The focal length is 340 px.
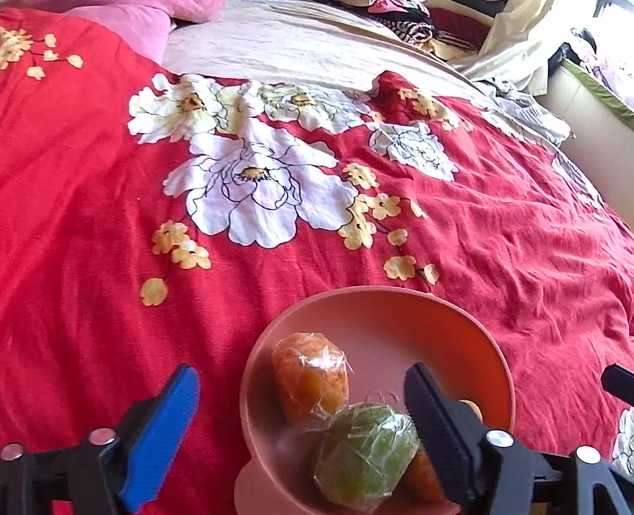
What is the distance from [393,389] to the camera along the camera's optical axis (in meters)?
0.177

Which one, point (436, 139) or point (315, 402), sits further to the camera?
point (436, 139)

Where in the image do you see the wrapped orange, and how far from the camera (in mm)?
(311, 382), 139 mm

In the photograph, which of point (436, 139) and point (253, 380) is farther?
point (436, 139)

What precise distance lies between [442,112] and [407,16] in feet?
4.092

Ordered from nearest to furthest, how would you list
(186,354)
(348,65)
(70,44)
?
(186,354) → (70,44) → (348,65)

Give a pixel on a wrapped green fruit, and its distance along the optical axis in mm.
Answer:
[366,457], 125 mm

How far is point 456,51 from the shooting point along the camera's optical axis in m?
1.352

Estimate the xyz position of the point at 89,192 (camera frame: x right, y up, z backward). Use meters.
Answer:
(-0.179, 0.056, -0.222)

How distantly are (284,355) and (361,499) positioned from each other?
0.251 ft

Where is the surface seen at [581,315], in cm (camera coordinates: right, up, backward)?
(24.7, -4.7, -24.1)

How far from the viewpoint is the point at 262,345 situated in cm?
16.1

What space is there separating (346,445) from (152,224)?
0.180 metres

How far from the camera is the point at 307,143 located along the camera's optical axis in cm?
32.4

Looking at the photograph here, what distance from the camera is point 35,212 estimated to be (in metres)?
0.179

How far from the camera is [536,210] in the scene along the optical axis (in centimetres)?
30.5

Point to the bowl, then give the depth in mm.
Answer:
(388, 308), 194 mm

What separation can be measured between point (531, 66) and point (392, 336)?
1.801 metres

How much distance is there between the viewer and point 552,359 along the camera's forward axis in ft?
0.665

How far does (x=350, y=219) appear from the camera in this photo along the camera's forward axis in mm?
244
